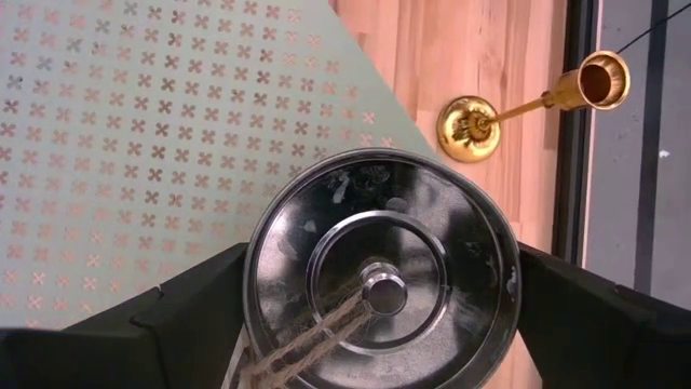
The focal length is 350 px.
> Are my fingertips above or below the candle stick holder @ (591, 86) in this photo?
Below
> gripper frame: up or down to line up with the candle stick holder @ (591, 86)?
Up
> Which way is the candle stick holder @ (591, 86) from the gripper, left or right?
right
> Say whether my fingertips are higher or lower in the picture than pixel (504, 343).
Higher
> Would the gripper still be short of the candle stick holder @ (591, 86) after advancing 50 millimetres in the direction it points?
Yes
